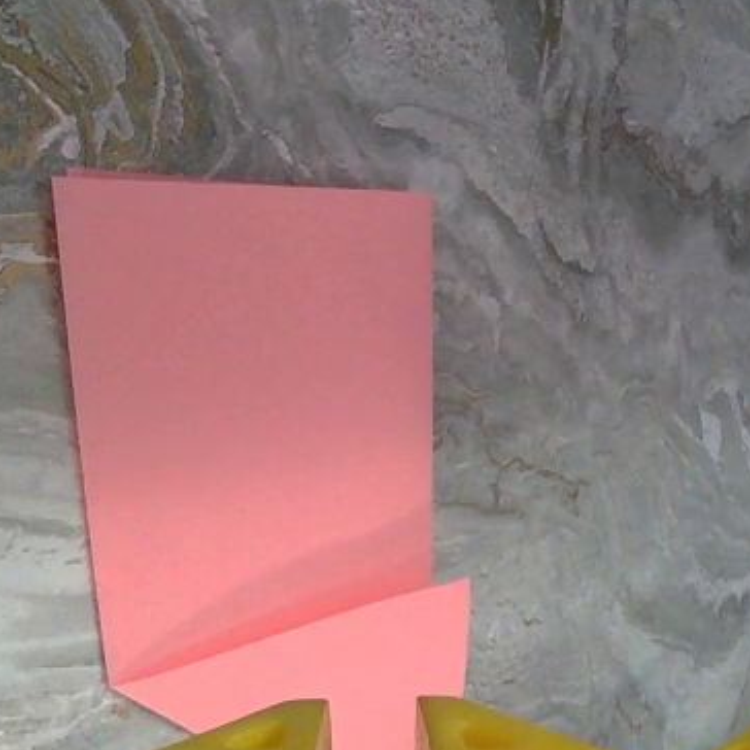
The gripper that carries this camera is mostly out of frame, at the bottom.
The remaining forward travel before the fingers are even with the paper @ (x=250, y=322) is 10.4 centimetres.
